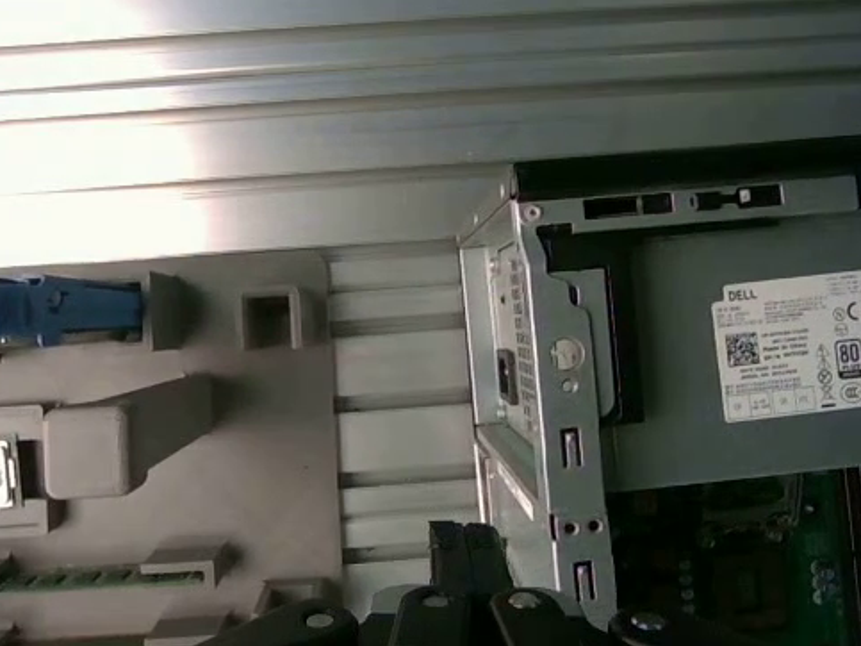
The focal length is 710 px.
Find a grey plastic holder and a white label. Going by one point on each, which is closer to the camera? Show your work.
Grey plastic holder: at (246, 459), depth ≈ 36.4 cm
White label: at (844, 341), depth ≈ 21.9 cm
Compare the depths: 21.9 < 36.4
Closer: white label
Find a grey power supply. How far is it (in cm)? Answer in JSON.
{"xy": [803, 402], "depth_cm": 21.8}
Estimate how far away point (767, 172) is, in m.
0.210
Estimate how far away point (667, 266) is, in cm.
21.8
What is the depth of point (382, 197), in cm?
37.5
